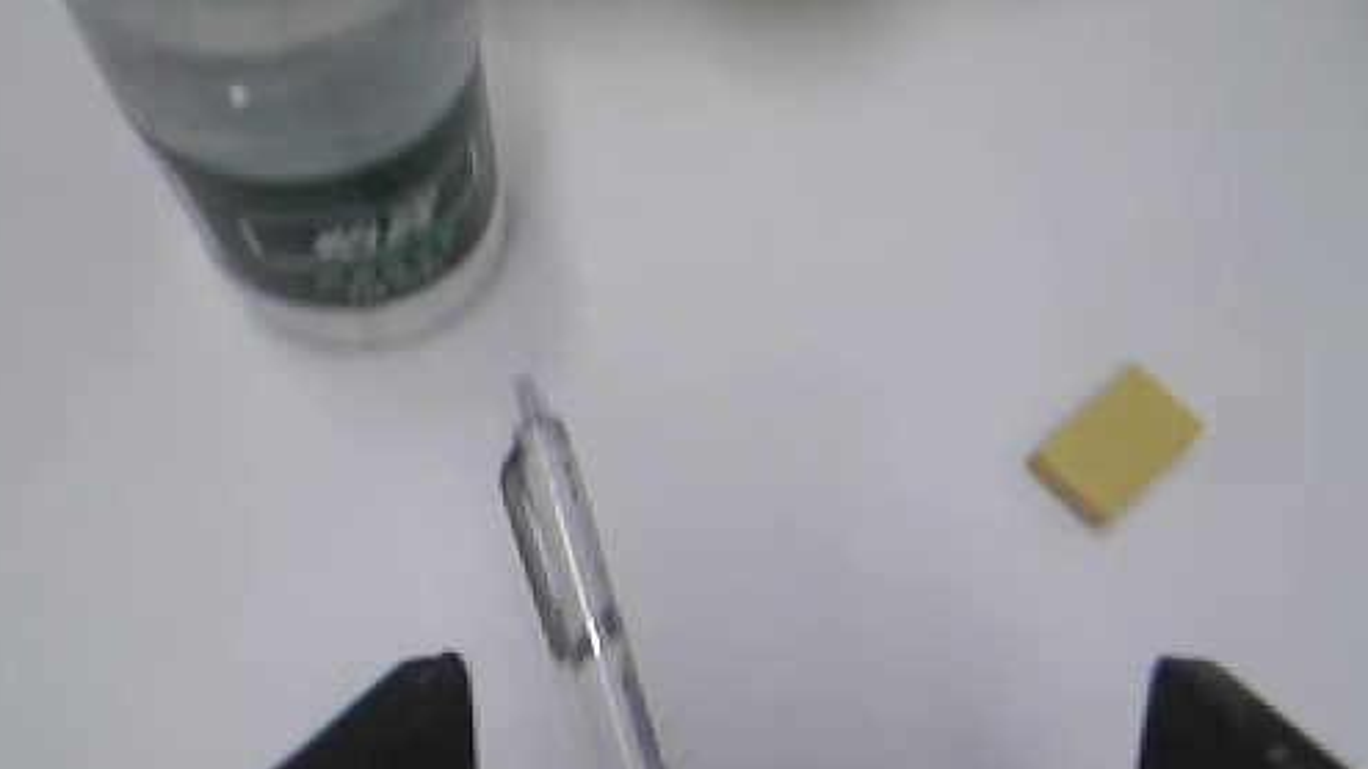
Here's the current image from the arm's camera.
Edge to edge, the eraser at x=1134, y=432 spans 2 cm.
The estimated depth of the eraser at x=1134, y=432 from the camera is 29 cm.
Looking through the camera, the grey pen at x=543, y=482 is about 27 cm away.
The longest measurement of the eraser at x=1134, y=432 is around 3 cm.
